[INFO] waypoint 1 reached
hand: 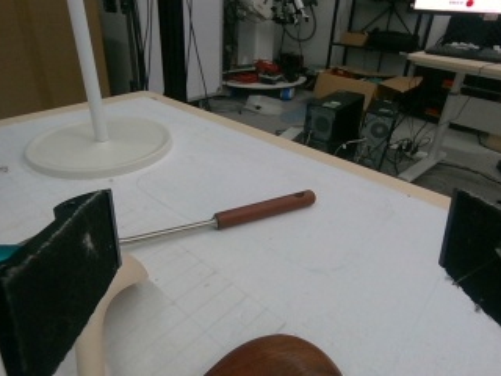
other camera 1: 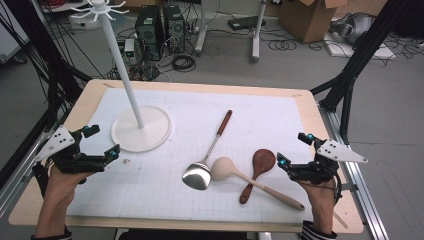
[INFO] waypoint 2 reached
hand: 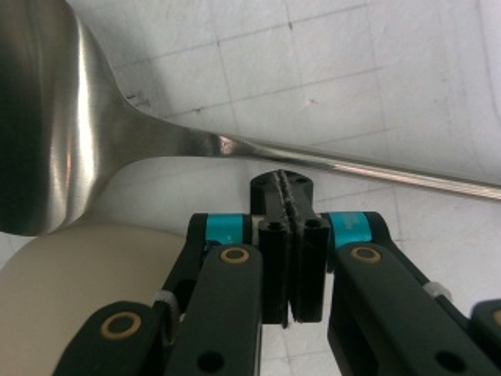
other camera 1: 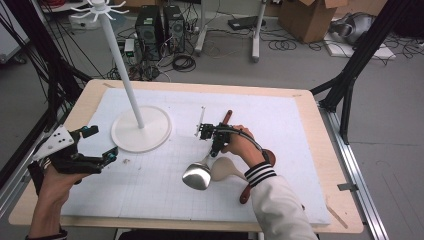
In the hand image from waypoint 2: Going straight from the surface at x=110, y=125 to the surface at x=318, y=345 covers 11.0 cm.
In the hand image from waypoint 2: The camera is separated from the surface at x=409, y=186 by 11.6 cm.
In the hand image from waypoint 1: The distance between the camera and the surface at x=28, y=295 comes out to 5.4 cm.
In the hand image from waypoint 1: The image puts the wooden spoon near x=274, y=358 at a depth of 22.6 cm.
